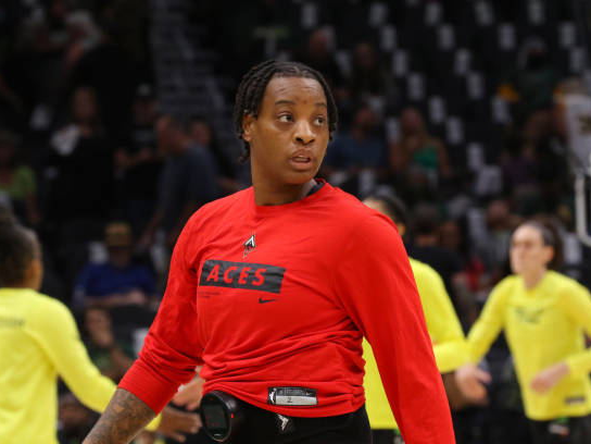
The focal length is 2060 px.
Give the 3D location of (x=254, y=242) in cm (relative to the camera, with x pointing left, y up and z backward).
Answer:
(10, -5, -514)

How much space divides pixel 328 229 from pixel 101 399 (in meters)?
3.15

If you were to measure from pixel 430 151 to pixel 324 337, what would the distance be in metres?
17.7

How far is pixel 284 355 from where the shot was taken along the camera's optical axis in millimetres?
4871

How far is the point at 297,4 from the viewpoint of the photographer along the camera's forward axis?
2700 cm

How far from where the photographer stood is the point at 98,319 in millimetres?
14726

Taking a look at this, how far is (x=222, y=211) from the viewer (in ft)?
18.3

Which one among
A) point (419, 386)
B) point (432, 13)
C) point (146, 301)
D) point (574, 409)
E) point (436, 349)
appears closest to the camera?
point (419, 386)

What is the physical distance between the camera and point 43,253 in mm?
18124

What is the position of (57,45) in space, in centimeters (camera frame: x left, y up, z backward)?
(252, 187, -2176)

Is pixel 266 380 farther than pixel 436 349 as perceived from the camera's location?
No

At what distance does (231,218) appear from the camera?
542cm

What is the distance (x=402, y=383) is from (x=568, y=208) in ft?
54.3

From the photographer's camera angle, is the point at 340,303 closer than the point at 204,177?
Yes

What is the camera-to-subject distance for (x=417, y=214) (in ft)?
47.7

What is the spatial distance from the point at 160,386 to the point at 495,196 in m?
17.1

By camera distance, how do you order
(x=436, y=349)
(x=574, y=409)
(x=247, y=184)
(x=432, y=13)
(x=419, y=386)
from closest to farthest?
(x=419, y=386) → (x=436, y=349) → (x=574, y=409) → (x=247, y=184) → (x=432, y=13)

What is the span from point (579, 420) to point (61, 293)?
5980mm

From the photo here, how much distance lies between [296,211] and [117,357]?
30.7 ft

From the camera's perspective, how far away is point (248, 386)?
4922 millimetres

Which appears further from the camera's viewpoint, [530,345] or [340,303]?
[530,345]

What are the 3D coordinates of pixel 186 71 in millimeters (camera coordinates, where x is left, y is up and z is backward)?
(1336, 1841, -25171)

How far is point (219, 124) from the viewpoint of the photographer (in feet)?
81.5
